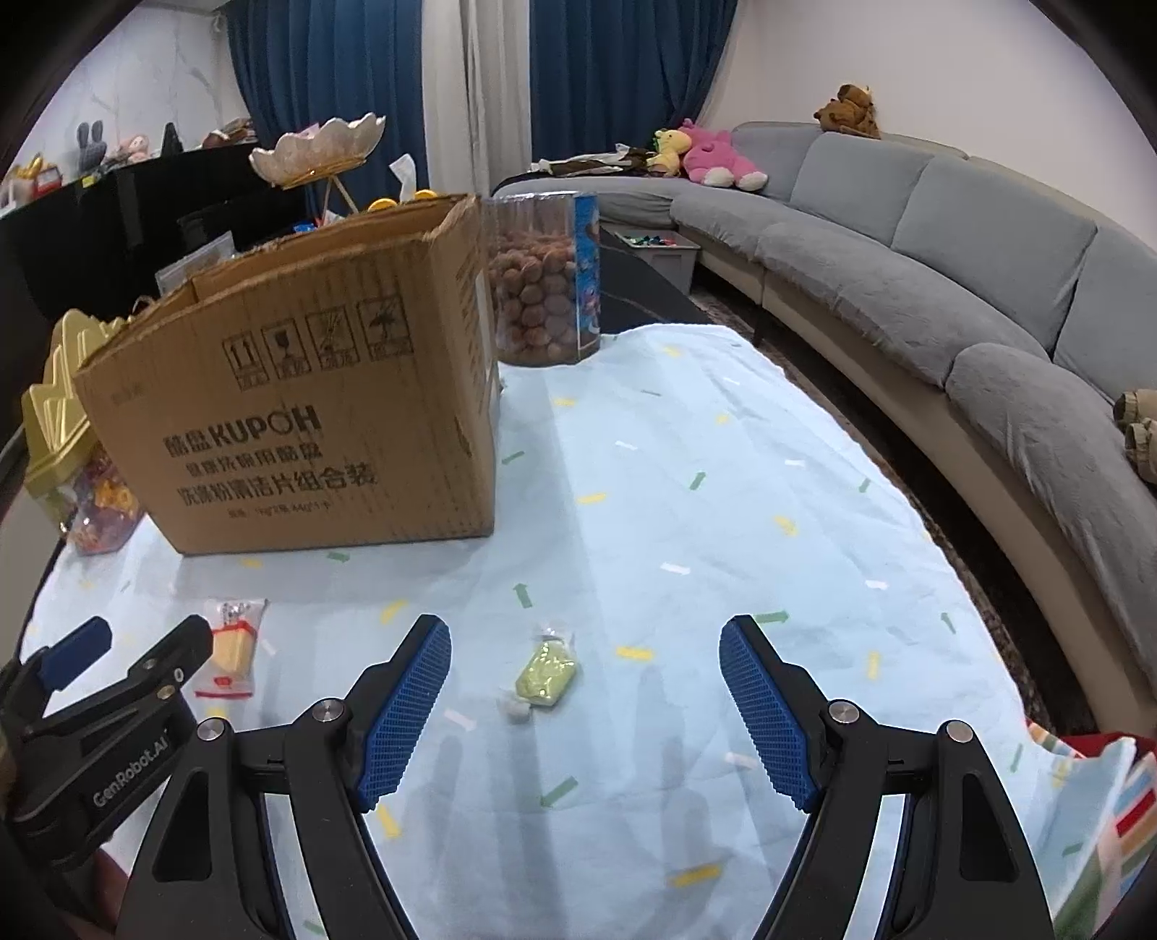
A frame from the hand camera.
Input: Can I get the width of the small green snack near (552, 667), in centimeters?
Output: 1.8
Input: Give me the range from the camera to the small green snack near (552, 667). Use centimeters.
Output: 16.8
